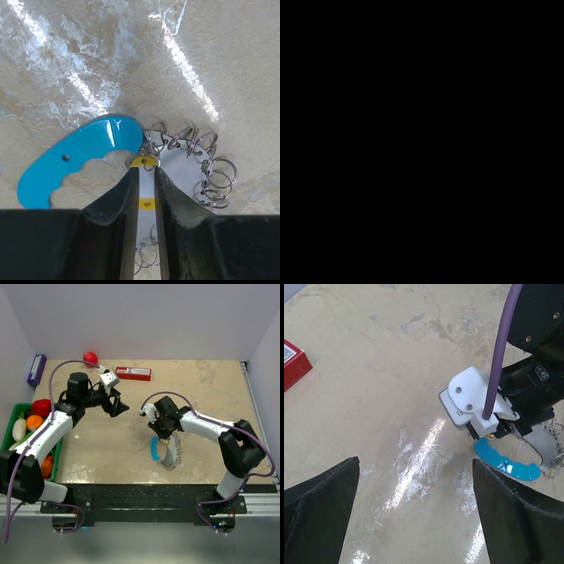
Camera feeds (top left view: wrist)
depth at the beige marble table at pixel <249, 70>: 0.151 metres
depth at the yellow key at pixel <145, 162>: 0.174 metres
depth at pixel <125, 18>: 0.139 metres
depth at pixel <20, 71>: 0.152 metres
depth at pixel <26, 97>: 0.158 metres
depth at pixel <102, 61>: 0.149 metres
